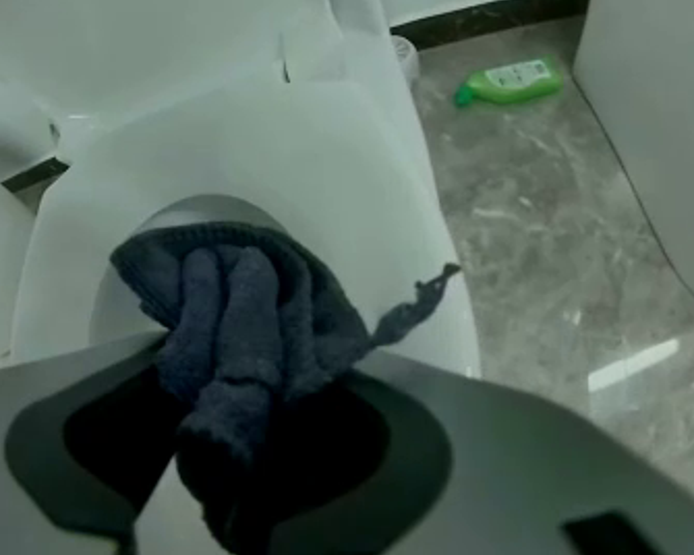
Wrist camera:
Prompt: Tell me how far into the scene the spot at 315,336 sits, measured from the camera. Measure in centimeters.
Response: 10.1 cm

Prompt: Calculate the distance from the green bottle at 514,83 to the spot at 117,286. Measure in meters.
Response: 0.761 m

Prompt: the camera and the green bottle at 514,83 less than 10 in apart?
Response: no

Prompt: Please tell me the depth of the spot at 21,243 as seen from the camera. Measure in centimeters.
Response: 60.3 cm

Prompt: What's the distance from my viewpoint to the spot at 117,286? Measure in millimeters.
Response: 239 mm

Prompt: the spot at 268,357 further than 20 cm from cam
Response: no

